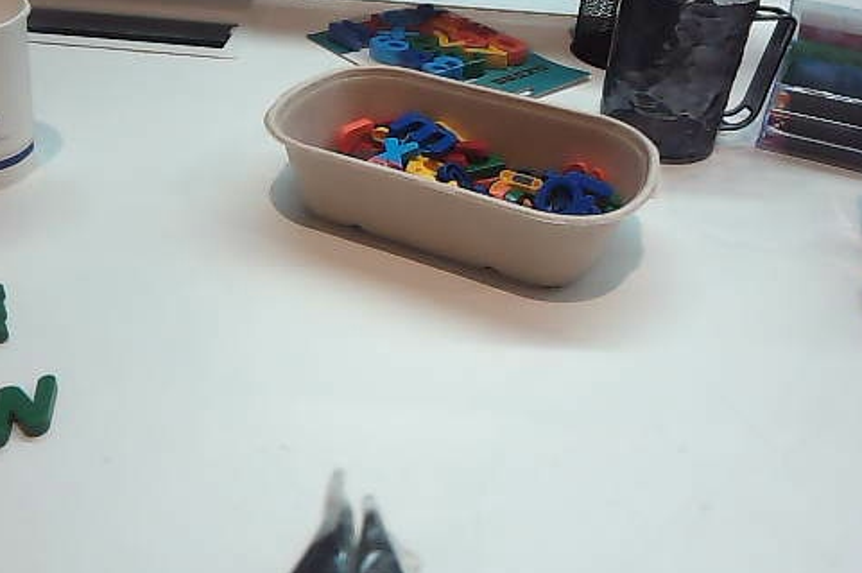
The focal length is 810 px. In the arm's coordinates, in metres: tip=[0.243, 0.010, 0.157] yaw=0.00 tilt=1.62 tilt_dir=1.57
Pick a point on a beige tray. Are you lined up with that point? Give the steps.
Beige tray: at (533, 246)
Going straight down, the gripper lands: below the image
Offset right in the image ≈ 0.056 m
Offset up in the image ≈ 0.233 m
Image right, in the arm's axes = (cos(yaw), sin(yaw)) = (cos(0.00), sin(0.00)) = (1.000, 0.000)
Image up, in the arm's axes = (-sin(yaw), cos(yaw)) = (0.000, 1.000)
Move = offset right * image right + offset up * image up = 0.056 * (1.000, 0.000) + 0.233 * (0.000, 1.000) = (0.056, 0.233) m
Target = tip + move = (0.243, 0.010) + (0.056, 0.233) = (0.299, 0.243) m
Distance to move = sqrt(0.056^2 + 0.233^2) = 0.240 m
Lined up (within 0.02 m)? 0.240 >= 0.02, so no
